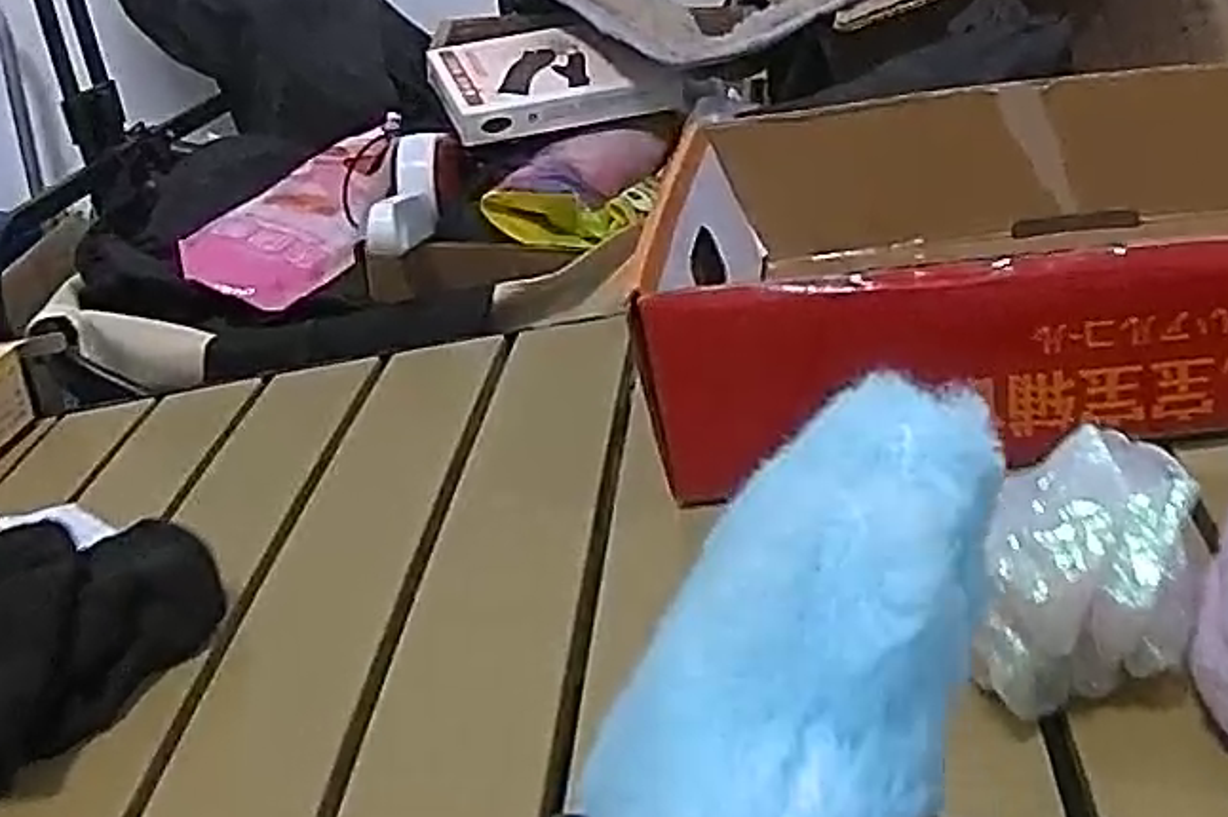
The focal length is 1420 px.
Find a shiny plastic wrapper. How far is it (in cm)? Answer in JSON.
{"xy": [1088, 572], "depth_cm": 30.7}
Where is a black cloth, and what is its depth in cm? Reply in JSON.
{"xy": [23, 658], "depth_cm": 37.0}
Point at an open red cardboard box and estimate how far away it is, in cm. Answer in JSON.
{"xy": [1145, 344], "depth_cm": 41.3}
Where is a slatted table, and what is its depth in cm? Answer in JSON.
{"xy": [308, 563], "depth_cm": 46.5}
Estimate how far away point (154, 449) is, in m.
0.588
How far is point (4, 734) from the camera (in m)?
0.346
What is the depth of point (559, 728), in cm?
35.9
